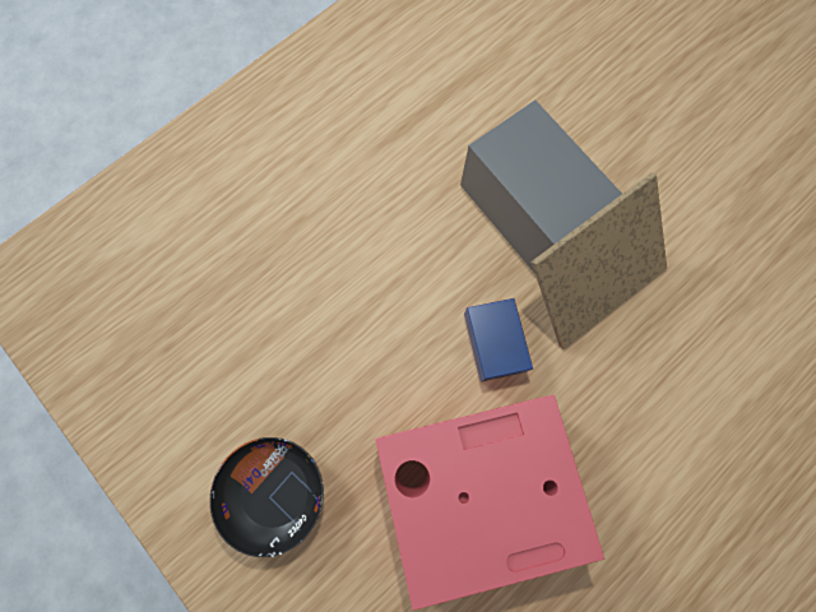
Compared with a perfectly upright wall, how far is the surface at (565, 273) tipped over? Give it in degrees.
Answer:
around 41°
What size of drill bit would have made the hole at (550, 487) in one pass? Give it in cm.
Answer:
around 1.0 cm
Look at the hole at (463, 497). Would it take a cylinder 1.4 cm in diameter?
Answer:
no
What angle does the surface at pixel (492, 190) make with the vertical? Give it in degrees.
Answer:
around 0°
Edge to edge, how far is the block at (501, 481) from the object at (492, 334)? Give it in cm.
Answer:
around 2.2 cm
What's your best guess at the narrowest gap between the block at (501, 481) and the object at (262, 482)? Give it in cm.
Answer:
around 4.7 cm
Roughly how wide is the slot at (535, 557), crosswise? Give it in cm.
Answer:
around 1.1 cm
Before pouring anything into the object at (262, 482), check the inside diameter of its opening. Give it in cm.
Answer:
around 8.1 cm
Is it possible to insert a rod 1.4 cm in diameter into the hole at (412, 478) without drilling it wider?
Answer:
yes
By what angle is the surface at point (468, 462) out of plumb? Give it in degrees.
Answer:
around 90°
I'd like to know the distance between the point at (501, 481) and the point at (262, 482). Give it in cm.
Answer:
around 18.5 cm
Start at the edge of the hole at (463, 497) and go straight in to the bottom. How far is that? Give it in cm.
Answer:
around 1.0 cm
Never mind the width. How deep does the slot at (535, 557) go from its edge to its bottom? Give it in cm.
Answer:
around 0.3 cm
